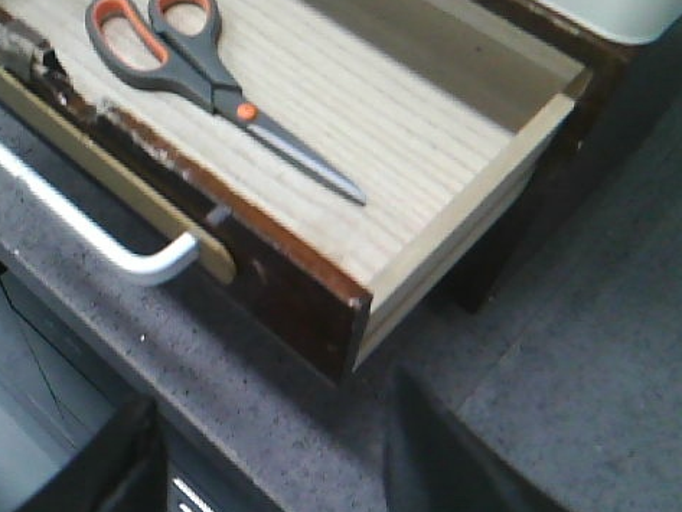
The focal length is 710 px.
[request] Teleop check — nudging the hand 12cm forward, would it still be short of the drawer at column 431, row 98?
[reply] yes
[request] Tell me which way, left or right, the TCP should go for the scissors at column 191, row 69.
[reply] left
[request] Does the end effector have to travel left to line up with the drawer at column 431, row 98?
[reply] no
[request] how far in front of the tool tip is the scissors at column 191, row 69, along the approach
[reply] 29.4cm
